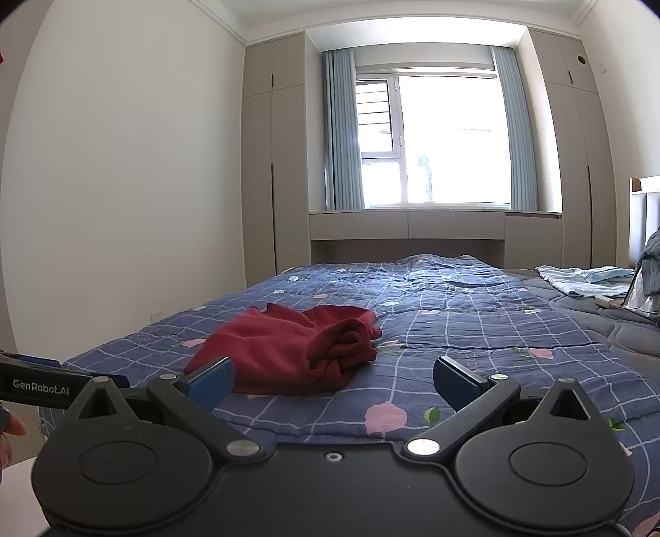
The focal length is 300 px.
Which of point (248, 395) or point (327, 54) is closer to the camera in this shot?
point (248, 395)

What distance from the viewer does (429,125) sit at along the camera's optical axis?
2.42 metres

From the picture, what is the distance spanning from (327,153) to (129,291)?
1.92 m

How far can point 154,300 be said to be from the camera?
1.46 metres

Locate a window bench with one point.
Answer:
(406, 225)

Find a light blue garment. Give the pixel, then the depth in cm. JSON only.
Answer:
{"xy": [589, 276], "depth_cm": 97.3}

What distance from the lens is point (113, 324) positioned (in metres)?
1.18

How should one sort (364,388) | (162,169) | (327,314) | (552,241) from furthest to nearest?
(552,241), (162,169), (327,314), (364,388)

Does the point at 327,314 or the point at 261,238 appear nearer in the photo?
the point at 327,314

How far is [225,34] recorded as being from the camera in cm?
175.7

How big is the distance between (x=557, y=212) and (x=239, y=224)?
237.1 cm

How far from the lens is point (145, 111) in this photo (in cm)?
125.4

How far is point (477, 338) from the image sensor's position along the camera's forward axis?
47.7cm

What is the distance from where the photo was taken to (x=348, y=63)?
2314mm

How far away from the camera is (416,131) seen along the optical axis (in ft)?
8.07

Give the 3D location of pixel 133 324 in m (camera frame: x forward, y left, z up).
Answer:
(1.309, 1.013, -0.209)

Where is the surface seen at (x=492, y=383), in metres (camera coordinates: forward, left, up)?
(0.088, -0.052, -0.033)

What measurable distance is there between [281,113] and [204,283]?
4.543ft

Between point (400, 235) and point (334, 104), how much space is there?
137.3 cm
